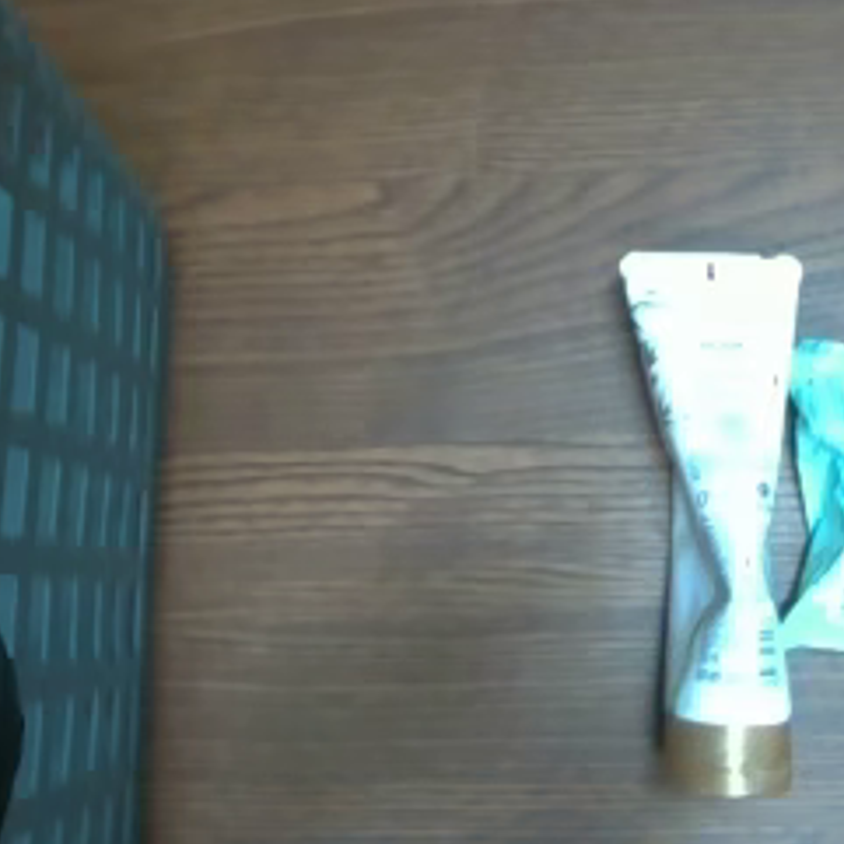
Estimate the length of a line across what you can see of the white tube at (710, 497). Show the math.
Physical size: about 20.8 cm
Endpoints: (710, 257), (710, 793)
Size in the image = 793 - 257 = 536 px
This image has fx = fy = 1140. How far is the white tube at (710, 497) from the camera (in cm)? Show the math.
Distance = focal length * physical size / size in the image = 1140 * 20.8 / 536 = 44.2 cm
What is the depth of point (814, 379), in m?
0.46
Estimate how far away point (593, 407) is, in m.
0.49
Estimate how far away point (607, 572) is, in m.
0.48
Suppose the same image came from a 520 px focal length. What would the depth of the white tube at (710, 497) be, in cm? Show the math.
Distance = focal length * physical size / size in the image = 520 * 20.8 / 536 = 20.2 cm
